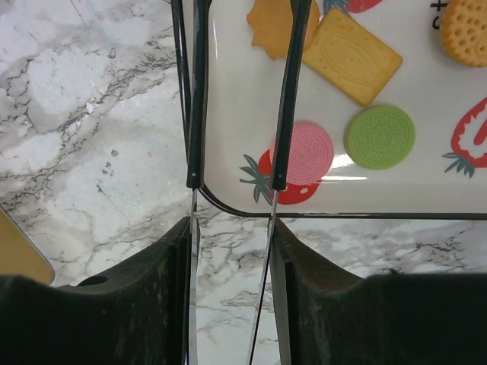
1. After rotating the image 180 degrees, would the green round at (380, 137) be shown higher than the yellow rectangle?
yes
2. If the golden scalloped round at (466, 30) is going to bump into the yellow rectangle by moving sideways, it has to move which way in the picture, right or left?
left
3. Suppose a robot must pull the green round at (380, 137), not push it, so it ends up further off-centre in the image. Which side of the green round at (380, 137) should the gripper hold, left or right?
right
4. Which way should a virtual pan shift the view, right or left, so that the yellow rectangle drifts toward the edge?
left
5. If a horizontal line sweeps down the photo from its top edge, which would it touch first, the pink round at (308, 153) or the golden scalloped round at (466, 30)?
the golden scalloped round
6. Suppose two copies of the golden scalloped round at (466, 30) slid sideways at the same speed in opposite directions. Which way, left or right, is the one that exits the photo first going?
right
